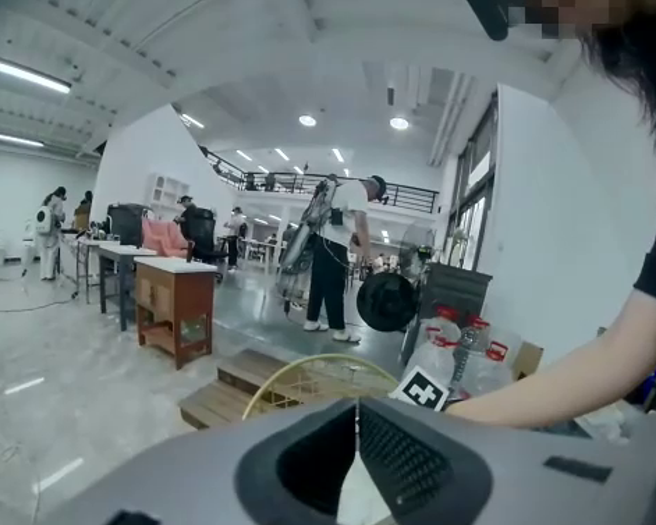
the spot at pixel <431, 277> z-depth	1.42 meters
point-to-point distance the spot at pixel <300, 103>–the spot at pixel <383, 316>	6.41 meters
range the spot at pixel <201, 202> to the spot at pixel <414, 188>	5.96 meters
